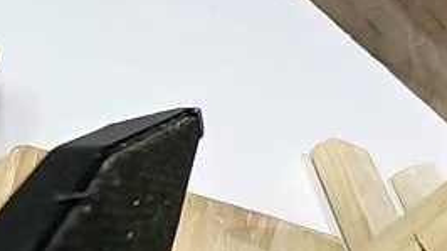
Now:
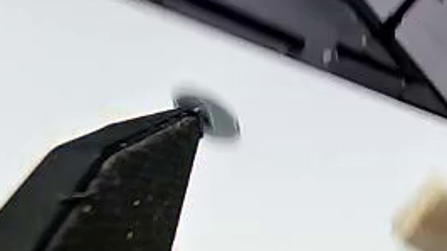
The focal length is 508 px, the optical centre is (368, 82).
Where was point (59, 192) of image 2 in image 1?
on the gripper
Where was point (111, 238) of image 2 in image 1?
on the gripper
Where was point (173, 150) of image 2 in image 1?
on the gripper
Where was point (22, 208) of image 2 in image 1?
on the gripper
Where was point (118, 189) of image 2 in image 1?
on the gripper
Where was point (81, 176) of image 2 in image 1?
on the gripper
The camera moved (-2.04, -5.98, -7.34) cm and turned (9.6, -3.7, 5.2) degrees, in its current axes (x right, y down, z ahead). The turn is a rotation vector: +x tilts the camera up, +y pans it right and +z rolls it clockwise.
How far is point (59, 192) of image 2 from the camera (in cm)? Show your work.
Same point in image 1: it moves with the camera, so can't triangulate
Depth ≈ 6.1 cm
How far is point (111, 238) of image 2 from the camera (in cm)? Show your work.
Same point in image 1: it moves with the camera, so can't triangulate
Depth ≈ 6.8 cm
